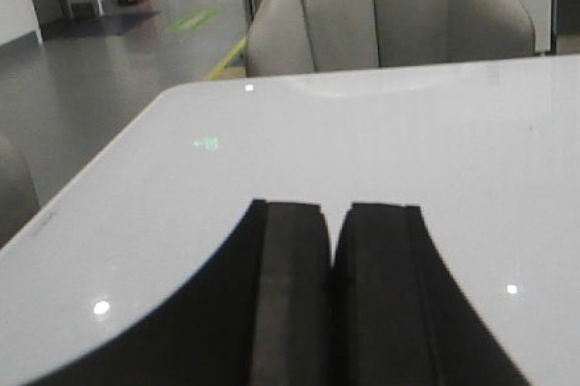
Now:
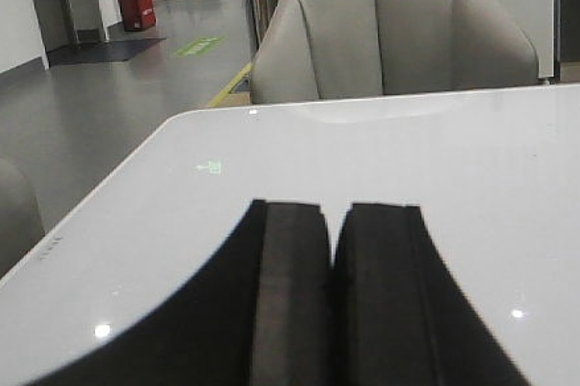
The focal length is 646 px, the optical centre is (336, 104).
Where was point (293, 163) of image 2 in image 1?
[289, 137]
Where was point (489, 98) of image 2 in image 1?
[485, 70]
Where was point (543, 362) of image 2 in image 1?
[538, 336]
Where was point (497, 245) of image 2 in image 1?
[492, 218]
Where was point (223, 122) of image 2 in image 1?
[218, 96]
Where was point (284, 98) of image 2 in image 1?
[280, 71]
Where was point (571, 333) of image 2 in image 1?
[566, 306]
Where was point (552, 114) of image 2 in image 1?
[549, 86]
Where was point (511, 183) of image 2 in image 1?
[507, 156]
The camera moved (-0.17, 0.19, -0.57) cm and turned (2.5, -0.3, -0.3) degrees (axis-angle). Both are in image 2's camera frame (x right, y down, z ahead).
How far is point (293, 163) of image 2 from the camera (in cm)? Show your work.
Same point in image 1: (289, 137)
Lens distortion: small
Without the rotation = (289, 137) rotated by (-2.5, 0.3, 0.3) degrees = (292, 165)
Disparity in y = 165 - 163 = 2 px, too small to triangulate
Depth ≈ 71.7 cm
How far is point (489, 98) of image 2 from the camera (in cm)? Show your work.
Same point in image 1: (485, 70)
Lens distortion: small
Without the rotation = (485, 70) rotated by (-2.5, 0.3, 0.3) degrees = (488, 99)
Disparity in x = 488 - 489 = -1 px, too small to triangulate
Depth ≈ 86.5 cm
